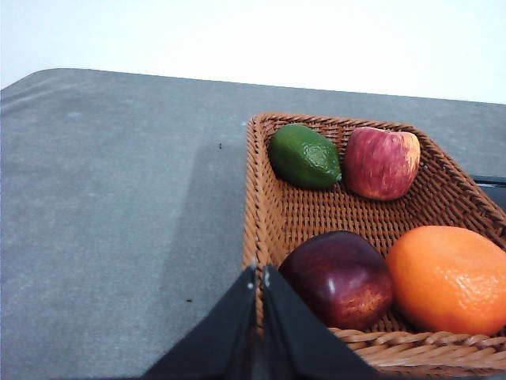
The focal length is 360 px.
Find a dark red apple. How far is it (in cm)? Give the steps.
Location: (337, 277)
Endpoints: (309, 239), (378, 320)
Size in pixels = √((378 - 309)² + (320 - 239)²) = 106 px
Physical size ≈ 6.0 cm
Depth = focal length · physical size / size in pixels = 360 · 6.0 / 106 = 20.4 cm
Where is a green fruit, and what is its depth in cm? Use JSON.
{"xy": [304, 157], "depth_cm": 34.6}
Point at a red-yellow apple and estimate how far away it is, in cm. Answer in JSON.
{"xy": [381, 161], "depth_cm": 32.9}
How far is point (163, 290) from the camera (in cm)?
26.2
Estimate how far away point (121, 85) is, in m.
0.630
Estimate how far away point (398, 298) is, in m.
0.224
